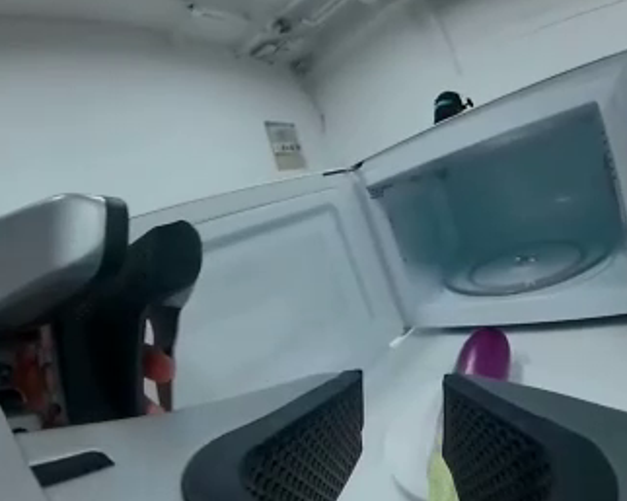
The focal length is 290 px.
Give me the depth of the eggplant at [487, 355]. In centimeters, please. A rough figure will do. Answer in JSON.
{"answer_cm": 21}
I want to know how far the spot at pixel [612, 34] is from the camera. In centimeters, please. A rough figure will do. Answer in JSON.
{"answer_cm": 126}
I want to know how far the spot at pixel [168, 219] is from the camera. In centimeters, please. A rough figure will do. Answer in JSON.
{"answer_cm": 26}
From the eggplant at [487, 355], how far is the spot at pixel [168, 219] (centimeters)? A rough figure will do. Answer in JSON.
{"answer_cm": 30}
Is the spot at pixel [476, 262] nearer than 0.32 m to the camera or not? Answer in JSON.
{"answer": false}
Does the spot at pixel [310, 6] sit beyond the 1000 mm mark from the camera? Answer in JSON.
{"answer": true}
